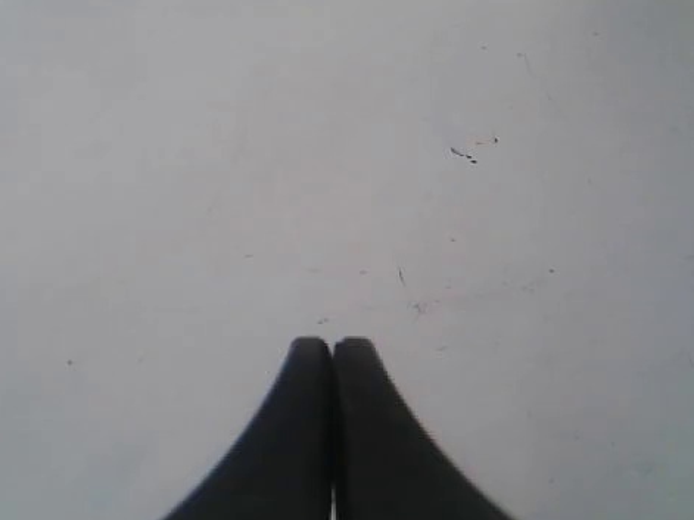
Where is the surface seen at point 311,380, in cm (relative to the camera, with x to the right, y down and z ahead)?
(-0.5, 1.6, 10.1)

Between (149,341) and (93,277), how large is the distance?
0.05m

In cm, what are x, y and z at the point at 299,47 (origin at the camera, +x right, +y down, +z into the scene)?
(-2.7, -12.3, 41.1)

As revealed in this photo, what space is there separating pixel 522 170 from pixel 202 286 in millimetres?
152

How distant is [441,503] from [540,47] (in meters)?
0.35

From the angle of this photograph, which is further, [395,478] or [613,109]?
[613,109]

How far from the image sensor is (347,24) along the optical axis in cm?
42.0

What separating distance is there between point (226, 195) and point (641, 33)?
0.771 ft

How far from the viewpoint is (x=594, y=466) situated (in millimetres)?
238

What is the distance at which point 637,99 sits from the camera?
0.35 meters

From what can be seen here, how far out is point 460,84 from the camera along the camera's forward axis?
37.5 centimetres

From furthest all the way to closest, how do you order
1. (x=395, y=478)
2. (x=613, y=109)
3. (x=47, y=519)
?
(x=613, y=109) > (x=47, y=519) > (x=395, y=478)

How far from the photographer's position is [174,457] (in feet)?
0.83

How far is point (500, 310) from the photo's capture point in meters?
0.28

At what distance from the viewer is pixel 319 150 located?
35.5cm

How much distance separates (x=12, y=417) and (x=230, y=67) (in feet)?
0.73

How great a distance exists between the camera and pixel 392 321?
283mm

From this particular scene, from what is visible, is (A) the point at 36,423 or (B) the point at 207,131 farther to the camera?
(B) the point at 207,131

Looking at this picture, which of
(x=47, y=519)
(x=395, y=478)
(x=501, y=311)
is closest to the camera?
(x=395, y=478)

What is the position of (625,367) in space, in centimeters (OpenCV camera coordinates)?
(9.5, 3.6, 25.8)

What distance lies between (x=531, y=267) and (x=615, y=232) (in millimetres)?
40

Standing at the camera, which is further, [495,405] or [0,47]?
[0,47]

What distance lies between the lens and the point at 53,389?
276 mm
